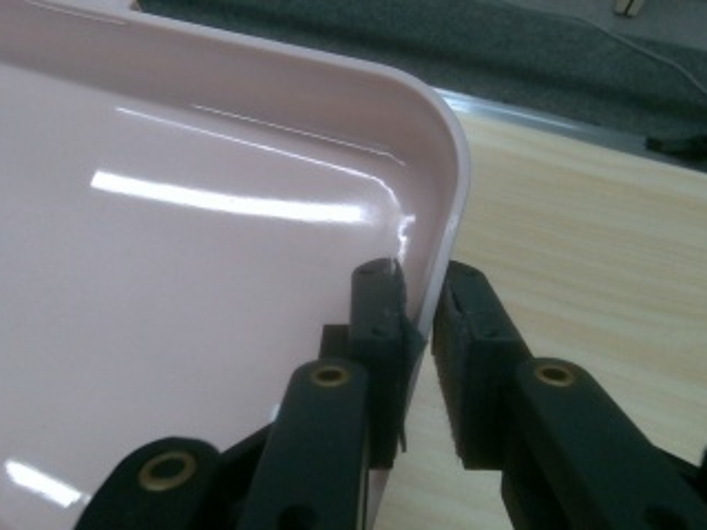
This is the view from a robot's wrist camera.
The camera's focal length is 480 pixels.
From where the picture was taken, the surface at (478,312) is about 8 cm away.
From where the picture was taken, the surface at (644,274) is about 26 cm away.
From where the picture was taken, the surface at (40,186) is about 19 cm away.
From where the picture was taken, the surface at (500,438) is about 8 cm away.
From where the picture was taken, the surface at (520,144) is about 30 cm away.
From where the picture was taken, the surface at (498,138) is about 30 cm away.
